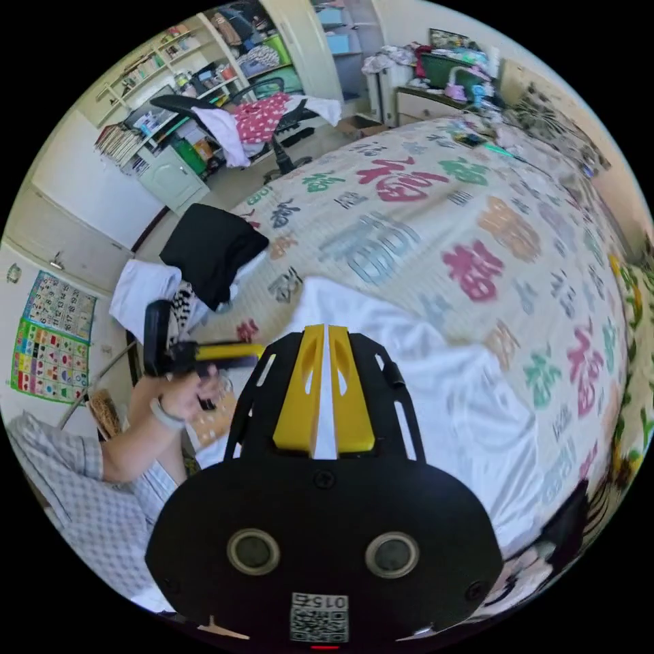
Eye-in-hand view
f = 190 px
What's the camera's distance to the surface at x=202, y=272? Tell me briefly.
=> 0.308 meters or so.
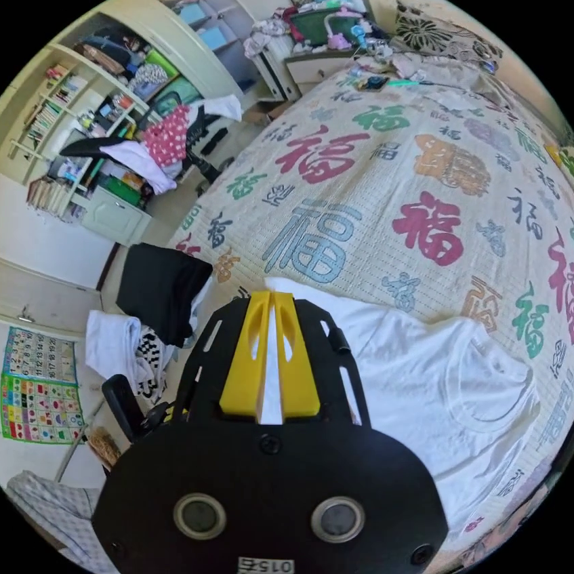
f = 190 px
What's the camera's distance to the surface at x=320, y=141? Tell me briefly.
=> 0.404 meters or so.
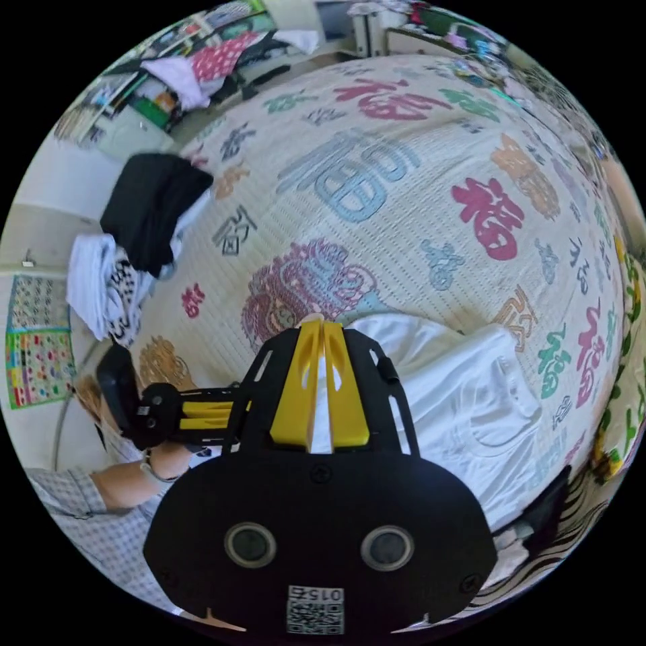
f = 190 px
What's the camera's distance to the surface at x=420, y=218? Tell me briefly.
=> 0.182 meters or so.
